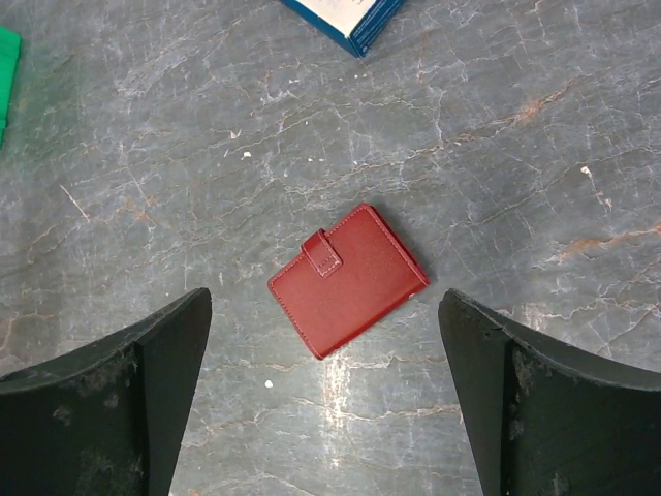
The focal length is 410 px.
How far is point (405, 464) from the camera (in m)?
0.298
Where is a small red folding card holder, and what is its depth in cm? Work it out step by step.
Location: (354, 273)
Edge pixels: (289, 318), (397, 240)
Span in pixels = √((397 − 289)² + (318 − 240)²) = 133 px
Physical span ≈ 10.4 cm
Distance = focal length × physical span / span in pixels = 410 × 10.4 / 133 = 32.1 cm
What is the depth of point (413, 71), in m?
0.314
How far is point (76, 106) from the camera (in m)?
0.462
